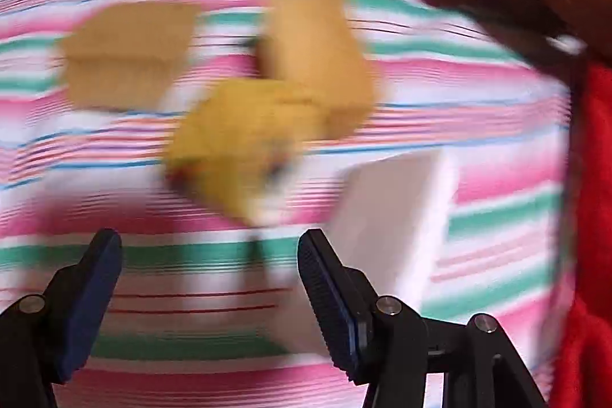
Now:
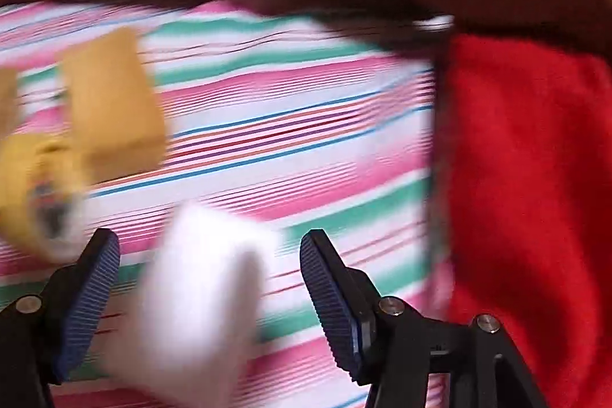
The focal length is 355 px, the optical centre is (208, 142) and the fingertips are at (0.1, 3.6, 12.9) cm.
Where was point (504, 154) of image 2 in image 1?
out of view
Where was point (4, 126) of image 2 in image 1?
[177, 67]
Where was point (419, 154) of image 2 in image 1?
[557, 169]
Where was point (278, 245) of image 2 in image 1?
[446, 232]
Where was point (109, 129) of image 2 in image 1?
[326, 89]
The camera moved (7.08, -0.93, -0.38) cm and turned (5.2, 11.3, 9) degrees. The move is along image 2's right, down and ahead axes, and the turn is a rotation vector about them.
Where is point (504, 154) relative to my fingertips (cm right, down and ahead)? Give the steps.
Match in image 1: out of view, so can't triangulate
Estimated depth: about 15.1 cm
Right of the camera: about 17.0 cm
Down from the camera: about 0.7 cm
Offset = (right, down, depth) - fingertips = (17.0, 0.7, 15.1) - (0.1, 3.6, 12.9) = (16.9, -2.9, 2.2) cm
If I closed now, would that point be between the fingertips? no
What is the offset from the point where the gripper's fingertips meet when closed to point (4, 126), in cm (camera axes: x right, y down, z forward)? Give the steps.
Match in image 1: (177, 67)
Lens distortion: too large to triangulate
Estimated depth: about 19.2 cm
Right of the camera: about -12.5 cm
Down from the camera: about -1.0 cm
Offset = (right, down, depth) - fingertips = (-12.5, -1.0, 19.2) - (0.1, 3.6, 12.9) = (-12.6, -4.6, 6.3) cm
If I closed now, would that point be between the fingertips? no
